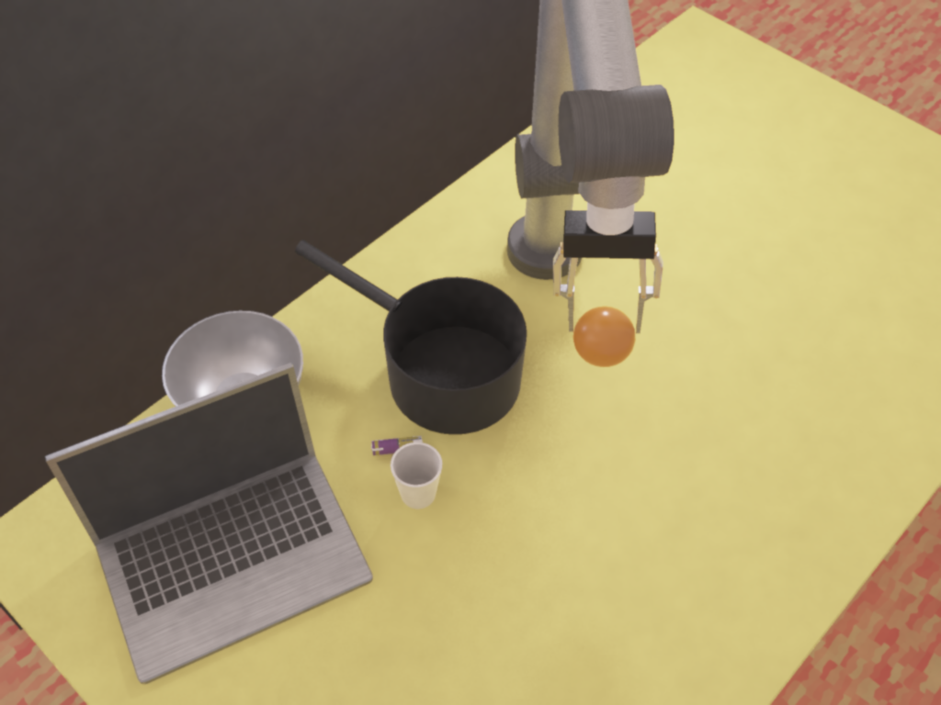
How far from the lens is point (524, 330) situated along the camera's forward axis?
58.22 inches

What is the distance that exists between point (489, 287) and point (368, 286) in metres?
0.17

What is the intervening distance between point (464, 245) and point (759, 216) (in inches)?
19.49

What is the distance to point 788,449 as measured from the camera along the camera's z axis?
1.50m

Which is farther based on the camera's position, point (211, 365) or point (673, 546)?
point (211, 365)

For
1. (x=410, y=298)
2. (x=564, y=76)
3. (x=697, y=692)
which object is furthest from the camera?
(x=410, y=298)

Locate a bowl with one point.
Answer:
(227,353)

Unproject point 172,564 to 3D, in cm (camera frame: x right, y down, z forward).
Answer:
(-38.5, 27.4, 137.1)

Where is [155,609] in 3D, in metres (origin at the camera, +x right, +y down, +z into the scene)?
(-0.396, 0.323, 1.336)

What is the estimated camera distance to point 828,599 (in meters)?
1.36

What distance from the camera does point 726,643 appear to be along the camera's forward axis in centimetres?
132.9

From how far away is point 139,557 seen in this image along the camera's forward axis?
1376 mm

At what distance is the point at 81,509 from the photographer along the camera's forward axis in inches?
52.35

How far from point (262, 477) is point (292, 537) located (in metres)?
0.10

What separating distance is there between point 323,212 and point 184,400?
0.69 meters

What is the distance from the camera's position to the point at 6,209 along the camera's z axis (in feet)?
4.96

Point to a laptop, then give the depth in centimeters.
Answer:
(211, 521), 140.8 centimeters

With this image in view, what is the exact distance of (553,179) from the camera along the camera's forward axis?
59.84 inches

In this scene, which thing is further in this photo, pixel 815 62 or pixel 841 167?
pixel 815 62
